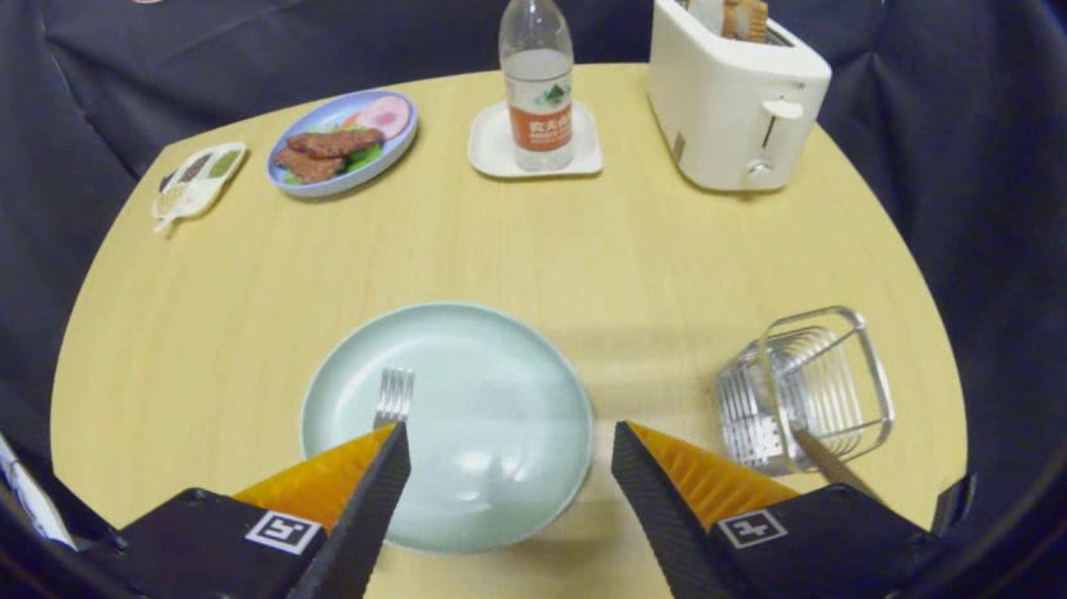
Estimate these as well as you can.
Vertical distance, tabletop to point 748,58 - 170 mm.
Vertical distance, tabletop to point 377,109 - 25 mm.
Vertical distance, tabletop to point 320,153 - 39 mm.
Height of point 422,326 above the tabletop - 16 mm.
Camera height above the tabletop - 289 mm.
